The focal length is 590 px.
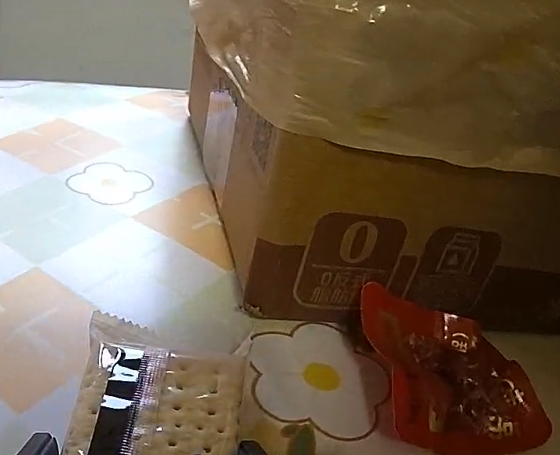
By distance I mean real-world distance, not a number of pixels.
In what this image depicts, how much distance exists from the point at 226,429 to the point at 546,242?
0.523 ft

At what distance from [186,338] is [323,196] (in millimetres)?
71

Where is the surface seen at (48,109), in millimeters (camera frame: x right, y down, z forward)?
(-145, -79, 353)

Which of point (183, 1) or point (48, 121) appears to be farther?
point (183, 1)

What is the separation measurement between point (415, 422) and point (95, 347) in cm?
10.6

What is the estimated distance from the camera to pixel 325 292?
220 mm

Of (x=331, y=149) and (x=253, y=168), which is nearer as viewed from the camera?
(x=331, y=149)

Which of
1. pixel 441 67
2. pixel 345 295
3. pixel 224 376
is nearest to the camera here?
pixel 224 376

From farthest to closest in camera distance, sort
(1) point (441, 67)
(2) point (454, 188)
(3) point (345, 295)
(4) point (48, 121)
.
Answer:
1. (4) point (48, 121)
2. (3) point (345, 295)
3. (2) point (454, 188)
4. (1) point (441, 67)

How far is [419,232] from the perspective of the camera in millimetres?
211

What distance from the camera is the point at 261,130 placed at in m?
0.203

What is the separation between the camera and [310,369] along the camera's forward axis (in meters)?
0.211

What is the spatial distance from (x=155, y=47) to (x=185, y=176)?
4.448 ft

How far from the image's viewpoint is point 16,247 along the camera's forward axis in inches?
9.04

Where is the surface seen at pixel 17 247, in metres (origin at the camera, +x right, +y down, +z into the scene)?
(-0.109, 0.007, 0.230)

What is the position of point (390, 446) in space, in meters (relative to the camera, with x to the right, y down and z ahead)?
(0.040, 0.072, 0.189)

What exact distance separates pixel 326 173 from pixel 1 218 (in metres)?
0.150

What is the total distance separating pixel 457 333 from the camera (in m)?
0.231

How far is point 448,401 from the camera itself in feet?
0.663

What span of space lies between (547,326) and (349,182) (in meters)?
0.139

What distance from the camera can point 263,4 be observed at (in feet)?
0.629

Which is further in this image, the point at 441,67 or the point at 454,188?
the point at 454,188

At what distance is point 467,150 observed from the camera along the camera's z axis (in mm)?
192
